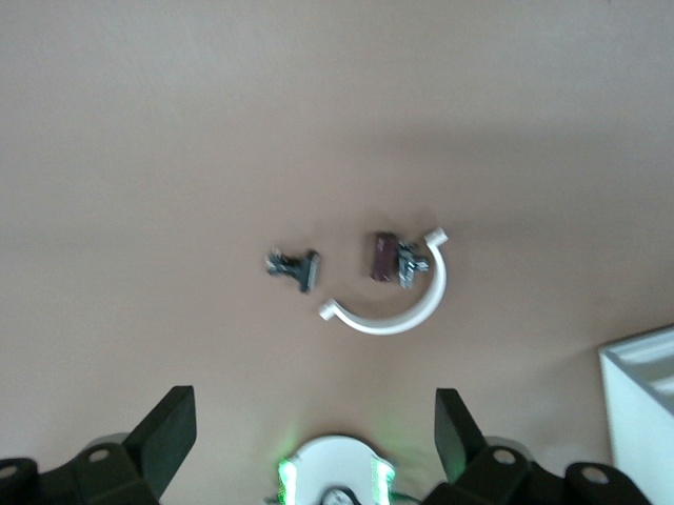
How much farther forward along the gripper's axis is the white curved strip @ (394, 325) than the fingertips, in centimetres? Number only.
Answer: 40.0
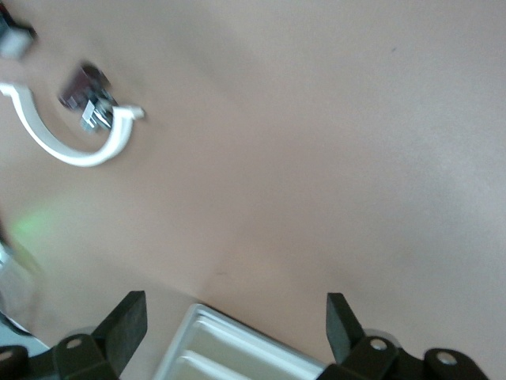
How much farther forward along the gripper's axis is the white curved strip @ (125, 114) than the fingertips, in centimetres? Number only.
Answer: 23.0
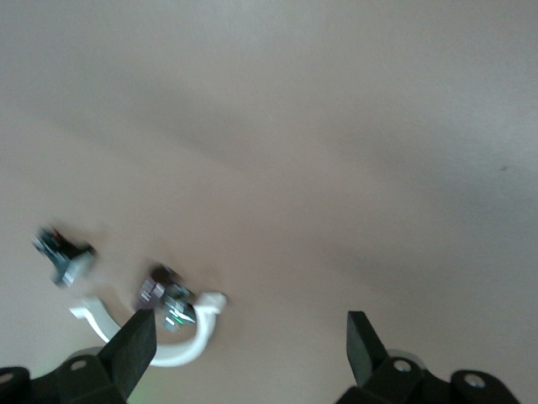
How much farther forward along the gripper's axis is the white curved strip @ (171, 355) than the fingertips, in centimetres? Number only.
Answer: 23.3
